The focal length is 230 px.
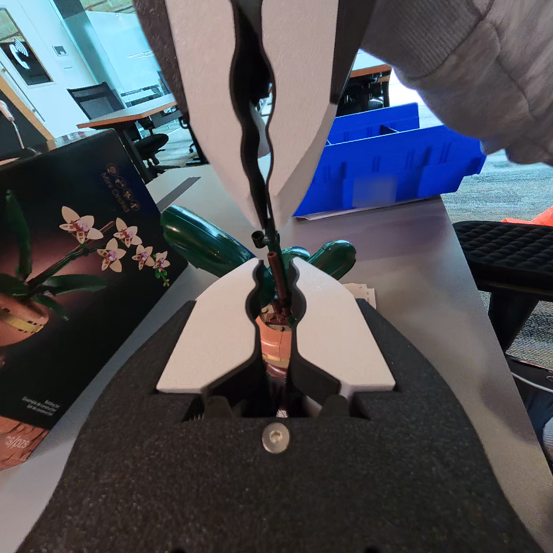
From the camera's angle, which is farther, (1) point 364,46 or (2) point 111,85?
(2) point 111,85

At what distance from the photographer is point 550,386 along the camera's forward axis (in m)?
0.258

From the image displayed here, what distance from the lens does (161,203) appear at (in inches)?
22.86

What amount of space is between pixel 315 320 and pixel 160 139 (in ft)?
10.412

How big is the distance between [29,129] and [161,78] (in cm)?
569.1

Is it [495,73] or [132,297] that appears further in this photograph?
[132,297]

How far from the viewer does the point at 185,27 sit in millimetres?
87

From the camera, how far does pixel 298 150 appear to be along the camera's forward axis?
95mm

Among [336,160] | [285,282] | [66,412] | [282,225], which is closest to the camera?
[282,225]

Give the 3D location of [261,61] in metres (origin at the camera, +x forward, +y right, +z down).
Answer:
(0.102, -0.006, -0.095)

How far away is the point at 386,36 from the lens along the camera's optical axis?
5.48 inches

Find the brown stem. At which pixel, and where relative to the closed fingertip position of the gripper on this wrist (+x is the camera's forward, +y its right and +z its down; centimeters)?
(276, 275), offset (-0.9, 0.0, 0.8)

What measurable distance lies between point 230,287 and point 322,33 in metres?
0.098

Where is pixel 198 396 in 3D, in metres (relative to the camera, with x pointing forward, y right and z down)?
(0.062, -0.021, 0.032)

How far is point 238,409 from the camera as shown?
193mm

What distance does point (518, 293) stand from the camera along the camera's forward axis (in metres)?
0.305

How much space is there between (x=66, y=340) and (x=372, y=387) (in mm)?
279

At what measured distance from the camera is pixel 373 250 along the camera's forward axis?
0.318 metres
